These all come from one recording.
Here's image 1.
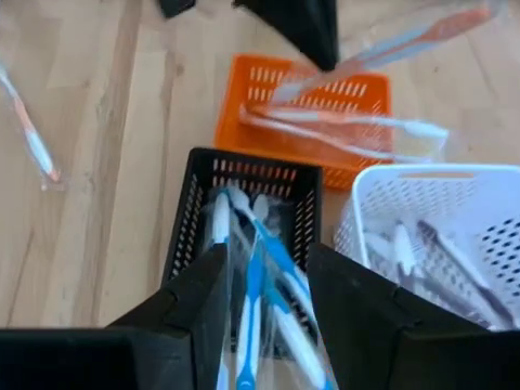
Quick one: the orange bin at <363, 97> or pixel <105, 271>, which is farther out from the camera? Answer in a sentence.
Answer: The orange bin at <363, 97>, it's more distant.
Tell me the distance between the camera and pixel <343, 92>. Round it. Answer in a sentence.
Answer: It's about 35cm away.
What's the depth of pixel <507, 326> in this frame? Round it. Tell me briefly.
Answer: Around 25cm.
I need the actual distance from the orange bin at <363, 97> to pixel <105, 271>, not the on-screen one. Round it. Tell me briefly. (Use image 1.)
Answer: Estimated: 29cm.
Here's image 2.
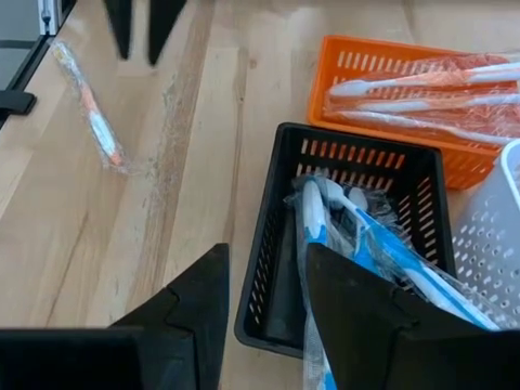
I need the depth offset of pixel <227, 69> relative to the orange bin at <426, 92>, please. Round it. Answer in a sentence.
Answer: Pixel <227, 69> sits 8cm further back.
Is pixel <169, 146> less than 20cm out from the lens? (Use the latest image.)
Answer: No.
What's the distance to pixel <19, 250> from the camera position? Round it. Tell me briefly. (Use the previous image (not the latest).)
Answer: Approximately 29cm.
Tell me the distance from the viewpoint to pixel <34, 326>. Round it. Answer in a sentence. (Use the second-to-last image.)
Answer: The depth is 27cm.
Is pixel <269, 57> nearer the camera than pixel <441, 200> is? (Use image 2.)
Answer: No.
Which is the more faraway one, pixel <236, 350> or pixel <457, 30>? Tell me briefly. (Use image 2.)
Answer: Pixel <457, 30>.
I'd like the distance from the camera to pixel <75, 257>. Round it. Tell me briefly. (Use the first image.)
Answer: About 29cm.
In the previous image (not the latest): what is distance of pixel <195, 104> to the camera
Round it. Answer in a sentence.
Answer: The depth is 38cm.
